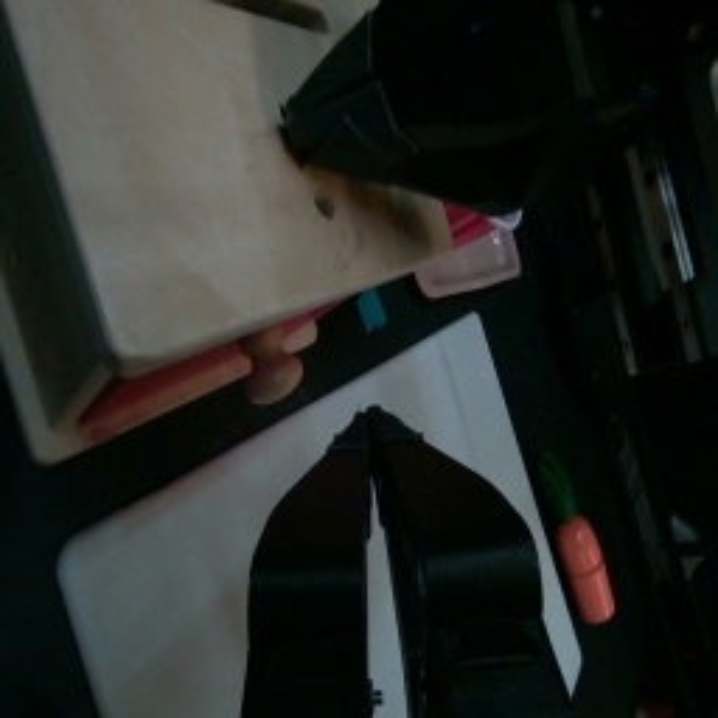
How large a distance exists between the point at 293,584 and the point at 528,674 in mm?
38

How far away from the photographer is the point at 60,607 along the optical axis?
0.162 meters

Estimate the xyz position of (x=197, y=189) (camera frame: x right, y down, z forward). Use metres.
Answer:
(-0.041, -0.033, 0.112)

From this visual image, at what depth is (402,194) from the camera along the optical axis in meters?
0.178

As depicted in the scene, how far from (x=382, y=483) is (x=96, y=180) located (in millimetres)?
88

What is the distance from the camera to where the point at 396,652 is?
0.820 feet

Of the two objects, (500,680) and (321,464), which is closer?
(500,680)

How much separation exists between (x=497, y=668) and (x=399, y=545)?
0.149ft

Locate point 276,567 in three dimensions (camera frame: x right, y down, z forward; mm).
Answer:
(-14, 26, 72)

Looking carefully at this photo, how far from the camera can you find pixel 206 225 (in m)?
0.111

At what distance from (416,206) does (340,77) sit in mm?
66

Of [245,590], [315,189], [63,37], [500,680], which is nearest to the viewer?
[500,680]

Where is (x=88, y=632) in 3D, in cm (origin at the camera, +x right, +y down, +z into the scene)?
(-10.2, 7.7, 16.2)

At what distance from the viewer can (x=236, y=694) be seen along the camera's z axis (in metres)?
0.192

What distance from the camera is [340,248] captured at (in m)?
0.145

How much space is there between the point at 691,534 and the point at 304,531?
85.6 centimetres

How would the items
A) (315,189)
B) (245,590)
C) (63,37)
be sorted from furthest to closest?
(245,590) → (315,189) → (63,37)

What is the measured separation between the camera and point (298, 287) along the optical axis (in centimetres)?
12.9

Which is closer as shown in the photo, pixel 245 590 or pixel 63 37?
pixel 63 37

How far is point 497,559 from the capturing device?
7.3 centimetres

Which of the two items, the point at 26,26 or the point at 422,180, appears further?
the point at 422,180

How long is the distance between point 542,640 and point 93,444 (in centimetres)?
16.8

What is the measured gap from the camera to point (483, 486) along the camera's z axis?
0.292ft
